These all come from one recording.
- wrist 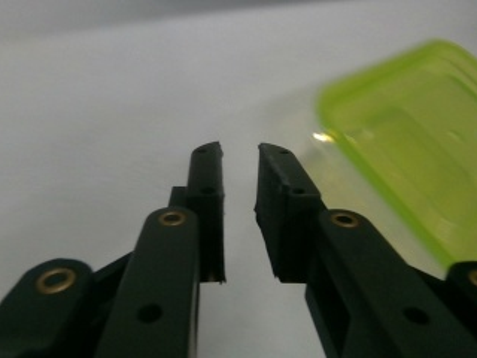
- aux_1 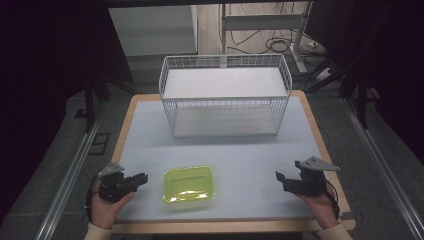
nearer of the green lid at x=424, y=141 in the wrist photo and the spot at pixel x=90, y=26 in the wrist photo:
The spot at pixel x=90, y=26 in the wrist photo
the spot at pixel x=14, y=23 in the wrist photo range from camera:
17.0 cm
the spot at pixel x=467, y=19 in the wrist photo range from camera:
37.3 cm
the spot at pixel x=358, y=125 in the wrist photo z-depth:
22.8 cm
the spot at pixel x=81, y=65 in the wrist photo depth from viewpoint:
17.2 cm
